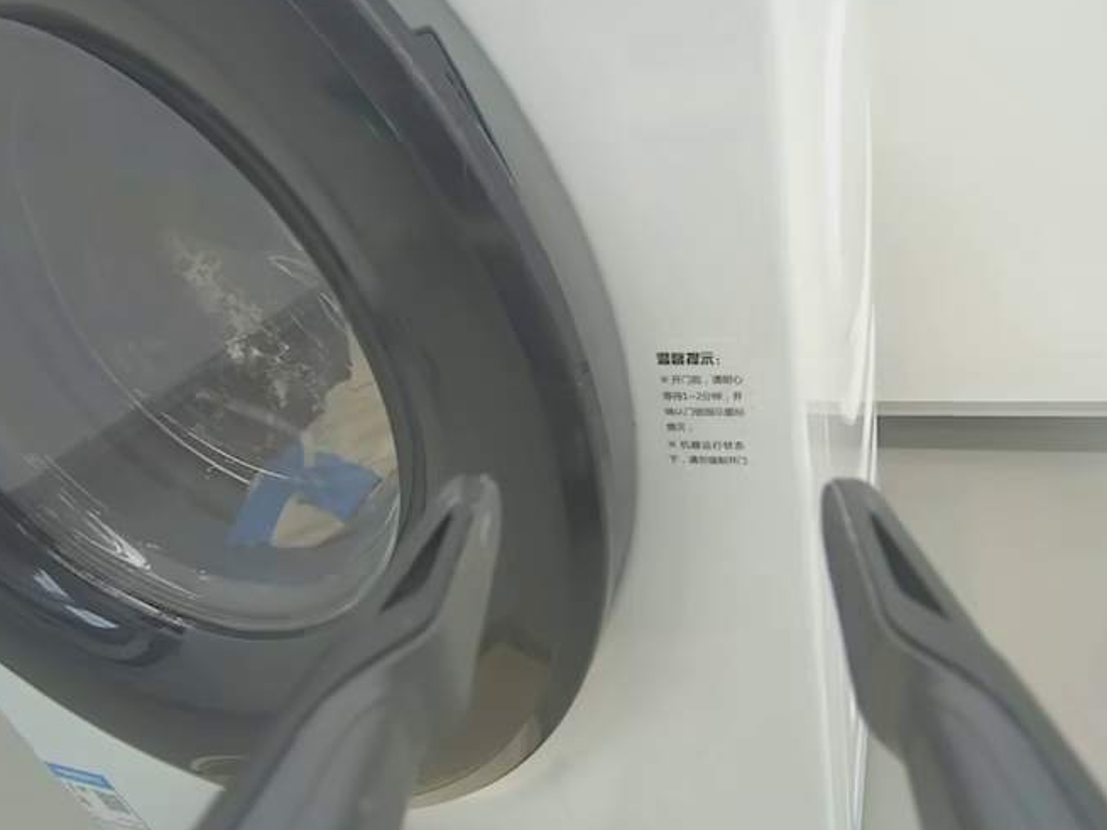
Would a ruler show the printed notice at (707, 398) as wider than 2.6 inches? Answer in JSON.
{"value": false}
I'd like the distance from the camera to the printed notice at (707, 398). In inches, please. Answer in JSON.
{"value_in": 11}
